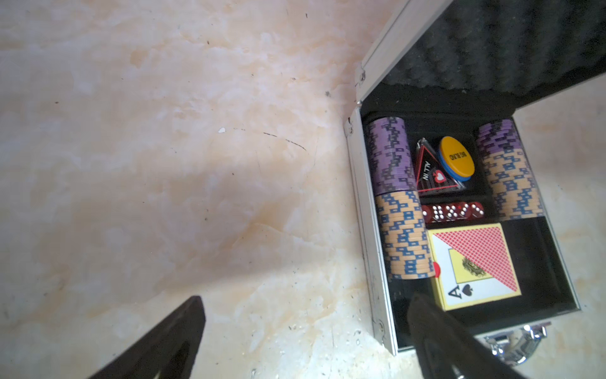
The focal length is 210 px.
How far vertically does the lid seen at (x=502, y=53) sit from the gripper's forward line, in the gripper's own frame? up 10.2 centimeters
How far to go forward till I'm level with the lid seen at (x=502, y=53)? approximately 13.7 centimeters
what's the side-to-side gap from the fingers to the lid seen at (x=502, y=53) right 16.1 centimeters
